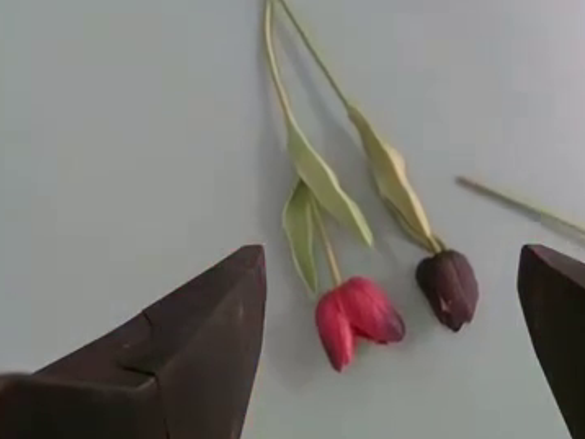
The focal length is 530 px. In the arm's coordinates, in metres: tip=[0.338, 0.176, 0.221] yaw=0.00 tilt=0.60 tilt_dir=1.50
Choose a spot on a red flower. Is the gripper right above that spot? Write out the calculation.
Red flower: pixel (353, 322)
Spot straight below the gripper: (358, 292)
Gap right in the image ≈ -0.003 m
Gap up in the image ≈ -0.016 m
Image right, in the arm's axes = (cos(yaw), sin(yaw)) = (cos(0.00), sin(0.00)) = (1.000, 0.000)
Image up, in the arm's axes = (-sin(yaw), cos(yaw)) = (0.000, 1.000)
Move = gap right × image right + gap up × image up = -0.003 × (1.000, 0.000) + (-0.016) × (0.000, 1.000) = (-0.003, -0.016) m
Target = tip + move = (0.338, 0.176) + (-0.003, -0.016) = (0.335, 0.160) m
Distance to move = √((-0.003)² + (-0.016)²) = 0.016 m
Lined up (within 0.02 m)? 0.016 < 0.02, so yes
